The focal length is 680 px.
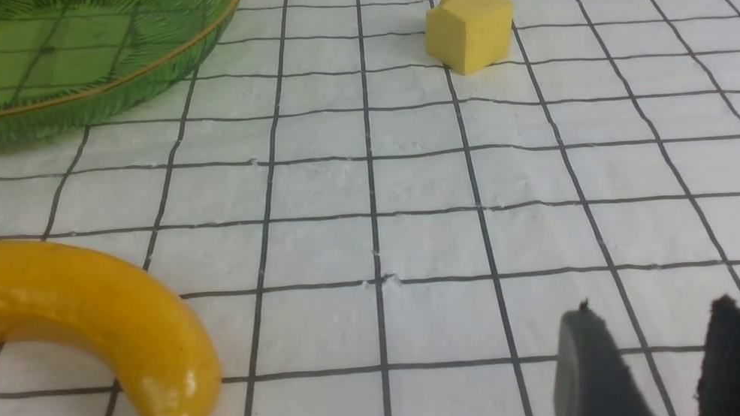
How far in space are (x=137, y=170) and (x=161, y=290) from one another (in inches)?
4.43

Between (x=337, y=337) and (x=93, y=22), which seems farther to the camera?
(x=93, y=22)

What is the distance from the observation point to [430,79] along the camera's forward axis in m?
0.392

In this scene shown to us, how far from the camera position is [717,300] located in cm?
27.2

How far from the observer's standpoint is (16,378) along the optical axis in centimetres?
26.0

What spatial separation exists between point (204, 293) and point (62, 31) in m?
0.251

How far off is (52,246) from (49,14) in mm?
263

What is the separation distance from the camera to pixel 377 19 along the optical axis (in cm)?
44.3

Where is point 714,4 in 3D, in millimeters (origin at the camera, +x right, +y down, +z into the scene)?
(225, -134, 440)

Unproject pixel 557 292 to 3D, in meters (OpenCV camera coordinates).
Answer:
(0.077, 0.035, 0.278)

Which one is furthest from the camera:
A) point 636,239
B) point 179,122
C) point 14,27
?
point 14,27

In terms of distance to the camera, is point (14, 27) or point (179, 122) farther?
point (14, 27)

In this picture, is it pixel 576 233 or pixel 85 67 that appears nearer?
pixel 576 233

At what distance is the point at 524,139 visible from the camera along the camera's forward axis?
1.147 ft

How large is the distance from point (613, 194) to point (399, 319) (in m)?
0.124

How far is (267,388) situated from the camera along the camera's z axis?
0.253 metres

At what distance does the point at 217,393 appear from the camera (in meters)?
0.234

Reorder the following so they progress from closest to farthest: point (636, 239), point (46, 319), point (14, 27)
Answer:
point (46, 319) < point (636, 239) < point (14, 27)

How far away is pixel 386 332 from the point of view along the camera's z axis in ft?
0.878

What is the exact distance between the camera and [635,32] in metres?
0.419

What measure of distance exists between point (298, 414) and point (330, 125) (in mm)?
168

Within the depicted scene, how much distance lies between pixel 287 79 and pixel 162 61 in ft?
0.249

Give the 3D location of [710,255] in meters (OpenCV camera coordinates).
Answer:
(0.145, 0.020, 0.289)
